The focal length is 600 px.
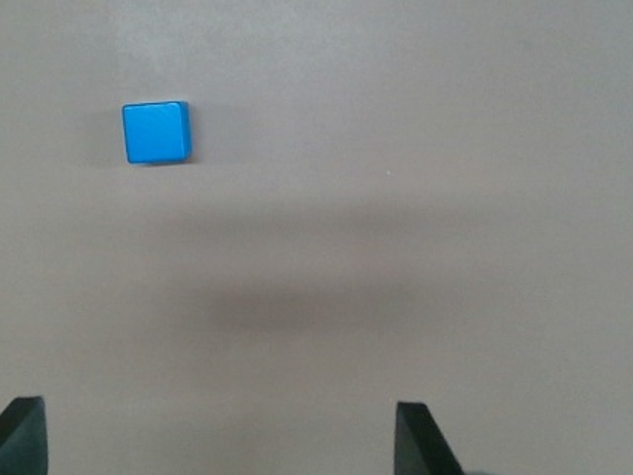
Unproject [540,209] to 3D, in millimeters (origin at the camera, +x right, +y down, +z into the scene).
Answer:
(210, -27, 582)

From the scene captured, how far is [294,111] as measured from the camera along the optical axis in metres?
0.542

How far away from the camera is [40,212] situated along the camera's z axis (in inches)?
21.43

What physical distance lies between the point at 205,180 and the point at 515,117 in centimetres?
29.4

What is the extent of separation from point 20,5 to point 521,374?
0.593m

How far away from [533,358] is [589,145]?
0.704 feet

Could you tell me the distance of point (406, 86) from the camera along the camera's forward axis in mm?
545

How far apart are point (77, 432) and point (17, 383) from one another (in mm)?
79

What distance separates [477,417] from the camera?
0.626 m

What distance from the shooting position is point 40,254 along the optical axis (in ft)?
1.816

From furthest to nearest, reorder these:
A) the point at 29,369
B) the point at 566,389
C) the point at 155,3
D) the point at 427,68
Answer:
the point at 566,389 → the point at 29,369 → the point at 427,68 → the point at 155,3

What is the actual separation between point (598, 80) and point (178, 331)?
0.459 metres

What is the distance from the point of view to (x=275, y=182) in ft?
1.823

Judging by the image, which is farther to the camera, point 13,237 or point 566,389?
point 566,389

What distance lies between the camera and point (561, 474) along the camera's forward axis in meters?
0.648

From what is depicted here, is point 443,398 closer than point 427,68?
No

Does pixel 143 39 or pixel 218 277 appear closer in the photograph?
pixel 143 39

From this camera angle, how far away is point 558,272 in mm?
598

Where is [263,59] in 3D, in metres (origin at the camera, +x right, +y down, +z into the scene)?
(-0.048, -0.162, 0.528)

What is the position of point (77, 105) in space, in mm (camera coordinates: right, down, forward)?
(-220, -122, 524)

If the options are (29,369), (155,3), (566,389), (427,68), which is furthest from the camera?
(566,389)

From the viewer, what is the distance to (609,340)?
61.8 cm
